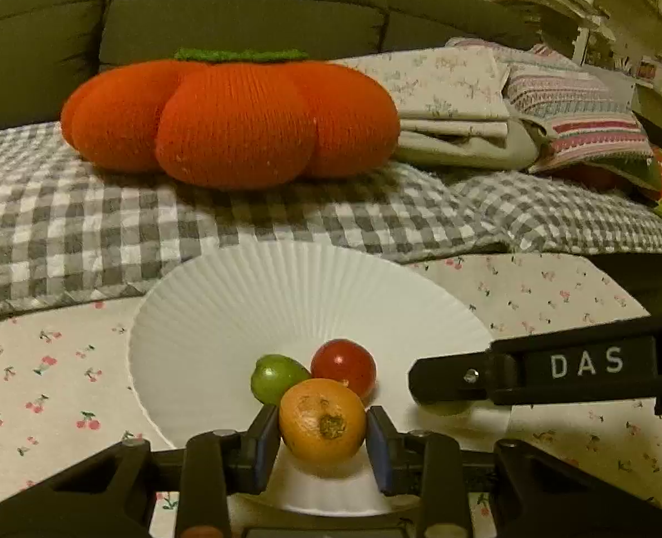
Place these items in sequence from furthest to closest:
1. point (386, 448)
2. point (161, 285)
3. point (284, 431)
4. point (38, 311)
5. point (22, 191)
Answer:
point (22, 191), point (38, 311), point (161, 285), point (284, 431), point (386, 448)

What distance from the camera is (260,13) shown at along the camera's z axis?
70.0cm

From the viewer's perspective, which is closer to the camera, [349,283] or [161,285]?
[161,285]

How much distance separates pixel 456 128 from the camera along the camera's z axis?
1.771 ft

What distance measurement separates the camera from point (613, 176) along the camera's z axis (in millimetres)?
645

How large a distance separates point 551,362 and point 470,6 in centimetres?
108.7

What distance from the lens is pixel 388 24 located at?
800 mm

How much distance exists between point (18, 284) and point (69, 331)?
0.193 feet

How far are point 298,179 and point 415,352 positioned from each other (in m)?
0.208

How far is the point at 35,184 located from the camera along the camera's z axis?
0.297m

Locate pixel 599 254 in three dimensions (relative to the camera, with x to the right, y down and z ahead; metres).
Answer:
(0.388, -0.031, 0.509)

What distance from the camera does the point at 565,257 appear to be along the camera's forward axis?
0.419 m

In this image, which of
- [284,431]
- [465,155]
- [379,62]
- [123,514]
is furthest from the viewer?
[379,62]

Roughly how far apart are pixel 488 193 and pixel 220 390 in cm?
45.4

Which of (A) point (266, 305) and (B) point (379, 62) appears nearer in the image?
(A) point (266, 305)

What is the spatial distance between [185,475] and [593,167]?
773 mm

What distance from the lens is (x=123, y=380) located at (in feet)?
0.706

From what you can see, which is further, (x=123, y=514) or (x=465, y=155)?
(x=465, y=155)

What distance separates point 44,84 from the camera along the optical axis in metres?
0.578

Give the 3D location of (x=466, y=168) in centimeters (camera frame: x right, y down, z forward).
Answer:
(20.2, -15.4, 58.9)

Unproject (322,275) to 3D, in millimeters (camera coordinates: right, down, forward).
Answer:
(-6, 4, 292)

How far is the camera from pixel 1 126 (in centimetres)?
55.8

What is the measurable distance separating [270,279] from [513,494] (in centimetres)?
22.8
